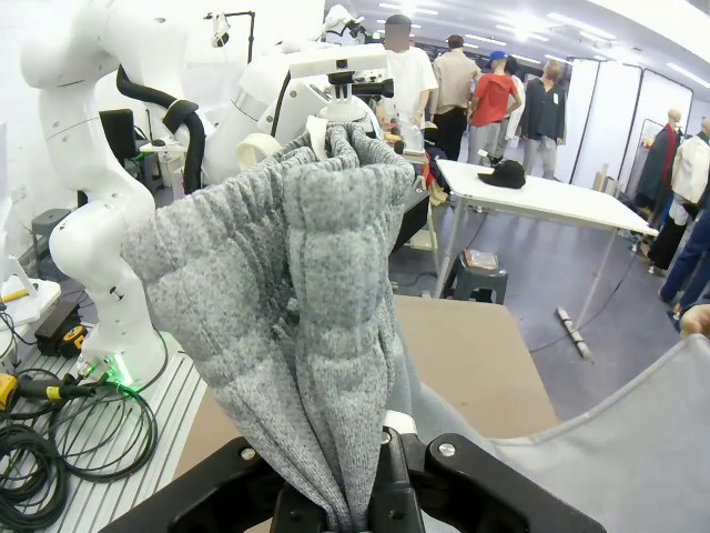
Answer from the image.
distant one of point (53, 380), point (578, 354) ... point (578, 354)
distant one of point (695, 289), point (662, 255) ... point (662, 255)
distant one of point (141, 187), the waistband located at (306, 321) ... point (141, 187)
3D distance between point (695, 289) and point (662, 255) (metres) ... 0.75
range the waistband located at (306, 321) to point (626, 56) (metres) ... 6.20
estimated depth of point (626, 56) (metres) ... 4.00
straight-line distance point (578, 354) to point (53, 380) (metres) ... 2.43
